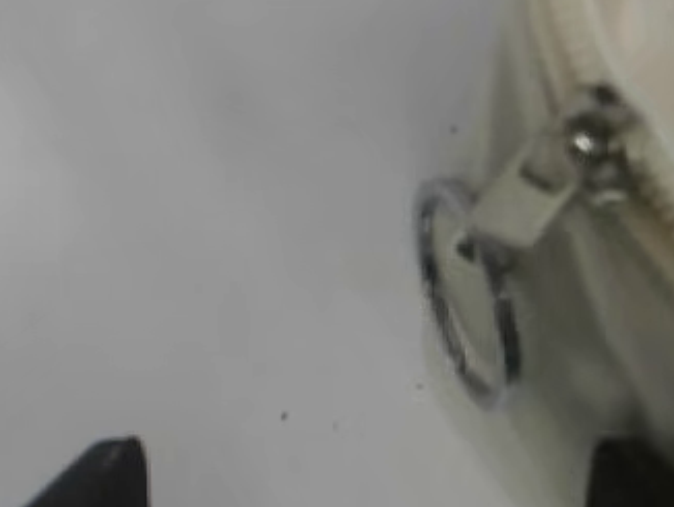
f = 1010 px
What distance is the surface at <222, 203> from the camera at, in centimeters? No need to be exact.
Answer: Looks like 25 cm.
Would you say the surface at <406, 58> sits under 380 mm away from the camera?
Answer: Yes
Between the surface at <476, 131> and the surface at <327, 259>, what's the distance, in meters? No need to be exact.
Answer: Close to 0.05 m.
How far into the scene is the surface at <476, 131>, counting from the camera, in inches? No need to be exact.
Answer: Looks like 10 in.
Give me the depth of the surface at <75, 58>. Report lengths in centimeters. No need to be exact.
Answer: Maybe 26 cm.
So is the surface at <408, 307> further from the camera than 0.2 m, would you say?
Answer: Yes
